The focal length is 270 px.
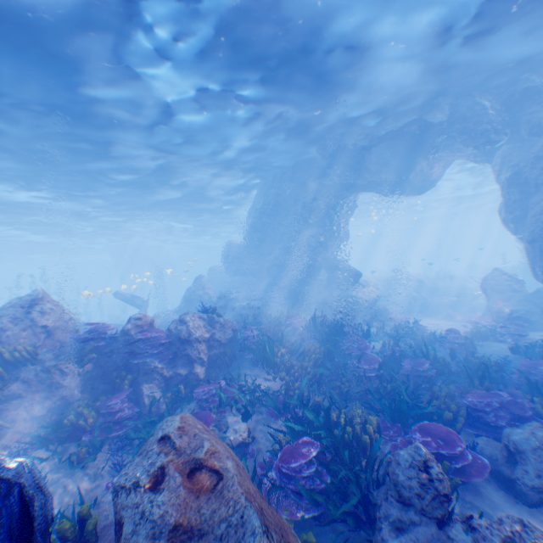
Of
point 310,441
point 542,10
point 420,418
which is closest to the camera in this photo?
point 310,441

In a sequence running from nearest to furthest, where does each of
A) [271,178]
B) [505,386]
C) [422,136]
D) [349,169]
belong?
[505,386]
[422,136]
[349,169]
[271,178]

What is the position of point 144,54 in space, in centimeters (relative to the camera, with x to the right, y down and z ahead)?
(-455, -777, 973)

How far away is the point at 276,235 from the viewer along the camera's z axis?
23.1 m

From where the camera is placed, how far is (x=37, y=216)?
27.5 metres

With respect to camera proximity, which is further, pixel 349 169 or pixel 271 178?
pixel 271 178

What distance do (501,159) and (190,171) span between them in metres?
19.7

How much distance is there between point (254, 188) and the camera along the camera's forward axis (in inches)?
1001

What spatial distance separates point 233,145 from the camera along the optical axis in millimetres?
16906

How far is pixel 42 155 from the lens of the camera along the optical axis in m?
15.9

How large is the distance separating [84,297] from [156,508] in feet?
78.9

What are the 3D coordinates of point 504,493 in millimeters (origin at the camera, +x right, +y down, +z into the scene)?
(4741, 4517, 5527)

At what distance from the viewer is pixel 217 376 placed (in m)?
9.91

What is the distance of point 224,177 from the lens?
22000 mm

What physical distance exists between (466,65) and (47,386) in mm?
19790

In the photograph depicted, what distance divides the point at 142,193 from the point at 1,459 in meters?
24.0

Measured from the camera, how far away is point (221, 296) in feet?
81.5

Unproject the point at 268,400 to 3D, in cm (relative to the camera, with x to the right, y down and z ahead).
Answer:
(-9, 379, 802)

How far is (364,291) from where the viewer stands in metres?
20.1

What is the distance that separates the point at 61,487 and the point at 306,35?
14.9 metres

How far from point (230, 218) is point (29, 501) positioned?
3528cm

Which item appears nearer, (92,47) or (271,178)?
(92,47)
